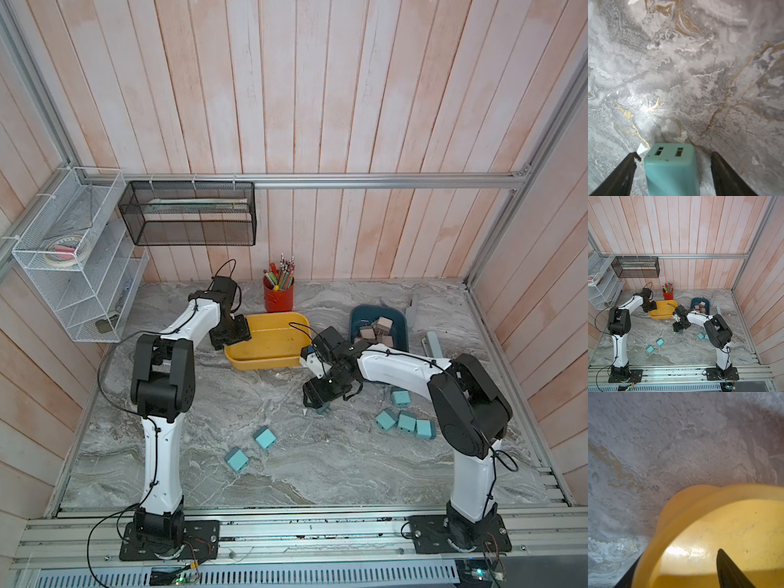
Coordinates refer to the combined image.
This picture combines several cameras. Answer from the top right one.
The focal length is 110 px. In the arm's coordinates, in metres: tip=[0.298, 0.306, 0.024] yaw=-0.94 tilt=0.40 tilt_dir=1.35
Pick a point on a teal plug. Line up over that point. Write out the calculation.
Teal plug: pixel (670, 169)
Where the gripper would land: (675, 159)
Offset right in the picture ~ 0.000 m
Offset up in the picture ~ 0.004 m
Picture right, in the arm's axes = (cos(yaw), sin(yaw)) = (cos(-0.94), sin(-0.94)) = (0.590, -0.808)
Picture up, in the arm's axes = (-sin(yaw), cos(yaw)) = (0.808, 0.590)
Move = offset right * picture right + offset up * picture up = 0.000 * (0.590, -0.808) + 0.004 * (0.808, 0.590) = (0.003, 0.002) m
New position = tip + move = (0.298, 0.306) + (0.003, 0.002) = (0.301, 0.308) m
Distance to move = sqrt(0.003**2 + 0.002**2) = 0.004 m
Lined up already (within 0.02 m)? 0.004 < 0.02, so yes
